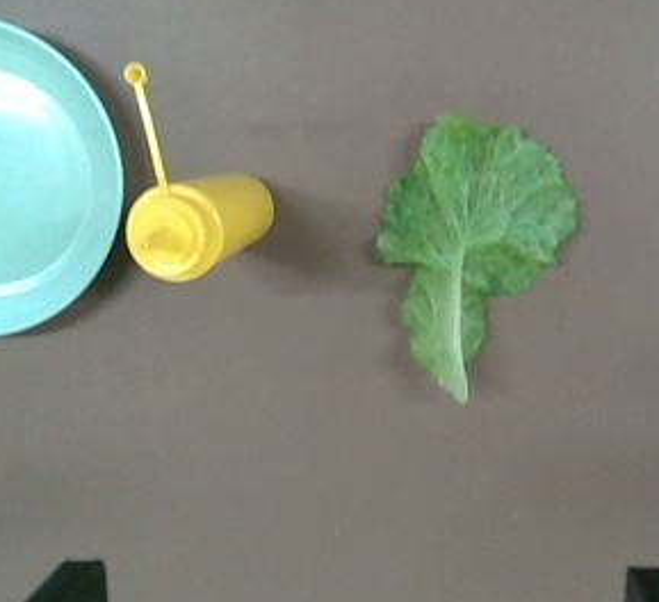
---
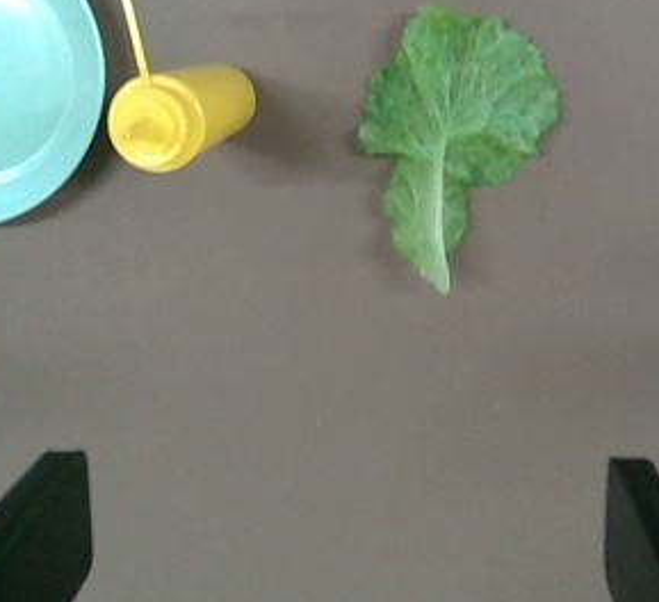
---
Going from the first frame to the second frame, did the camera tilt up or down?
Down
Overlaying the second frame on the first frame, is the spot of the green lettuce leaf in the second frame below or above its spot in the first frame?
Above
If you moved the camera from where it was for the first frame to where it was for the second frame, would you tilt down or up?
Down
